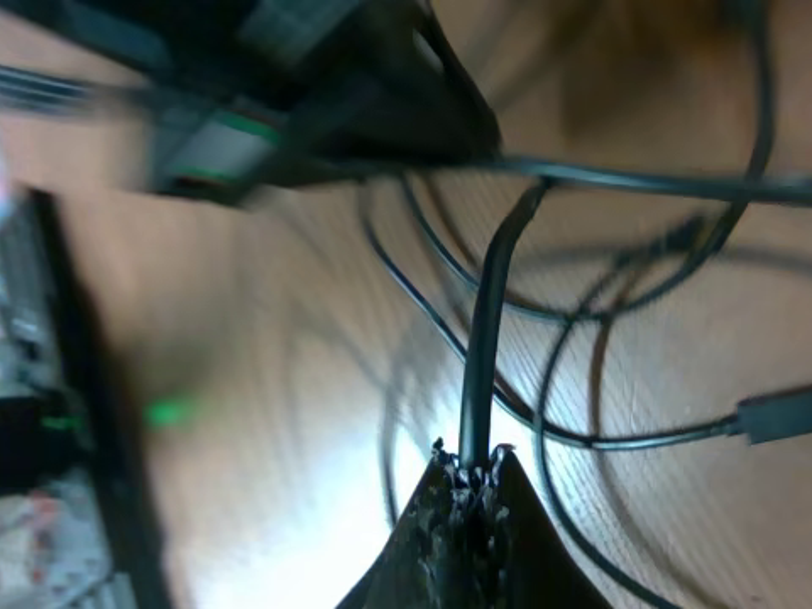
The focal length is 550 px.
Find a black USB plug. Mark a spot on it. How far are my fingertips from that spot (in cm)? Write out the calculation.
Where the fingertips would meet: pixel (460, 503), depth ~ 9.5 cm
Black USB plug: pixel (792, 413), depth ~ 19.0 cm
Forward = object depth - fingertip depth = 19.0 - 9.5 = 9.5 cm
Right of the fingertips ~ 11.5 cm
Down from the fingertips ~ 0.4 cm
Total distance = sqrt(forward**2 + right**2 + down**2) = sqrt(9.5**2 + 11.5**2 + 0.4**2) = 14.9 cm
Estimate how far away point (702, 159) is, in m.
0.21
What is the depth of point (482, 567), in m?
0.06
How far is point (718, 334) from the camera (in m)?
0.21
